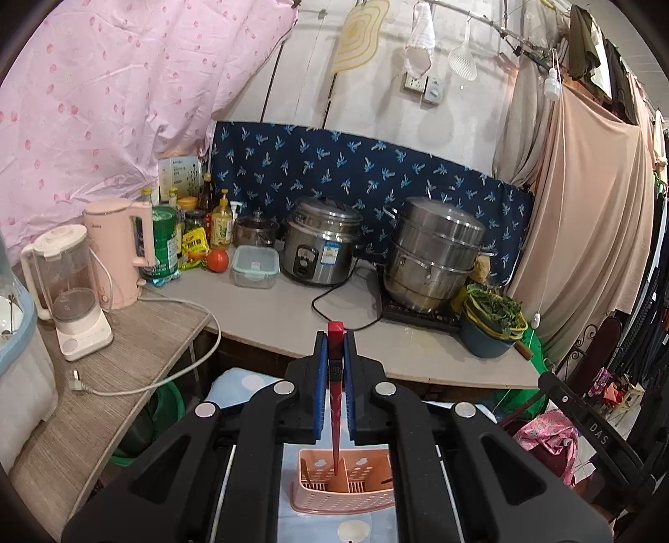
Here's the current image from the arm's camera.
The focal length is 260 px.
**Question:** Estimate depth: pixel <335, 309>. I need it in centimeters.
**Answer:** Around 76.1cm.

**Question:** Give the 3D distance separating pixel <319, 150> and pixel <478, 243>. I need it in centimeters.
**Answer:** Around 67.3cm.

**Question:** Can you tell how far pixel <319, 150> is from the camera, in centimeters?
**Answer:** Around 92.5cm.

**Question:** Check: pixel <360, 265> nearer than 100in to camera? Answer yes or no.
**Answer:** Yes.

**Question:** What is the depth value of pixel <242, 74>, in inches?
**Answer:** Around 31.0in.

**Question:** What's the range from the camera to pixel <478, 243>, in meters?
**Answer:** Around 0.677m.

